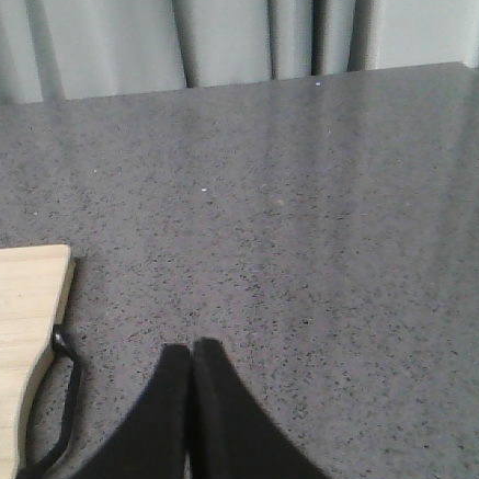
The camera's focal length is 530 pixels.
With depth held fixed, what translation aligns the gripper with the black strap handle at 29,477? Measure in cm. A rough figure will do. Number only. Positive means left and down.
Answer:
(8, 14)
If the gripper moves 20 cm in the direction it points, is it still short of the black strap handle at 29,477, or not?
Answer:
nope
